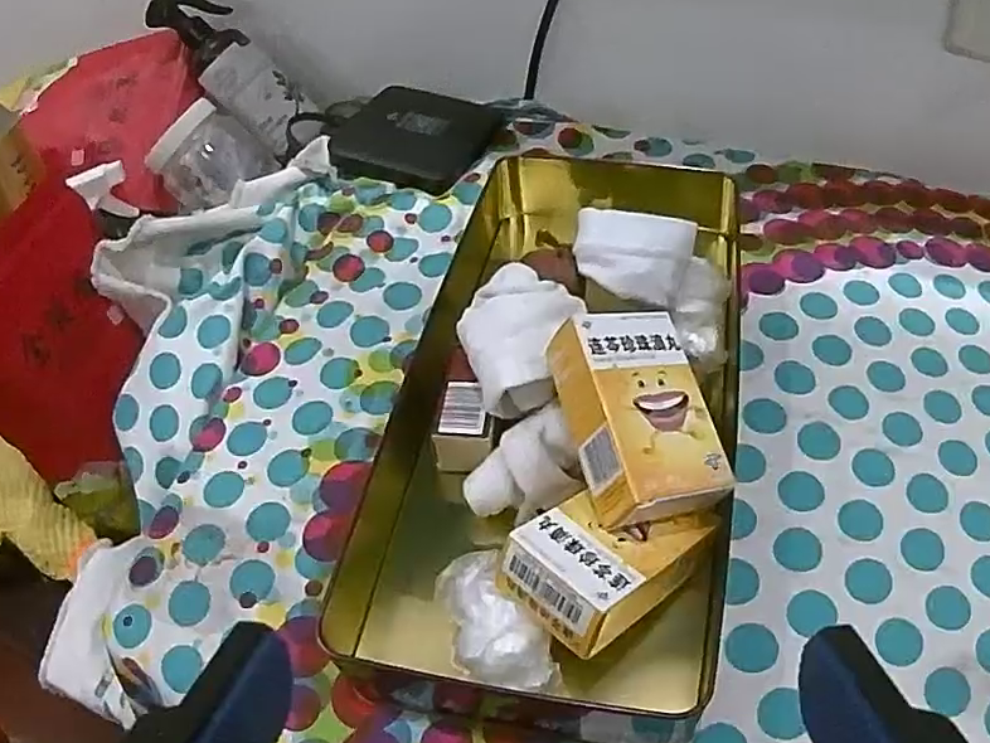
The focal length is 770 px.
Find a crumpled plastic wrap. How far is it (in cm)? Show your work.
Position in the image: (494, 621)
Edges: (475, 550), (511, 689)
Apparent size = √((511 - 475)² + (689 - 550)²) = 144 px
Physical size ≈ 6.0 cm
Distance = focal length × physical size / apparent size = 770 × 6.0 / 144 = 32.1 cm
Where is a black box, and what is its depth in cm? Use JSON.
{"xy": [418, 130], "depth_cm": 55.9}
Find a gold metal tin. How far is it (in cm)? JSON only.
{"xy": [378, 515], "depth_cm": 34.6}
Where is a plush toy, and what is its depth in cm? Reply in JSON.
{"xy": [9, 515], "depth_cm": 50.1}
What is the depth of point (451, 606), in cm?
31.5
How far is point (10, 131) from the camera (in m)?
0.447
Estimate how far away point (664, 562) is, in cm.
30.1
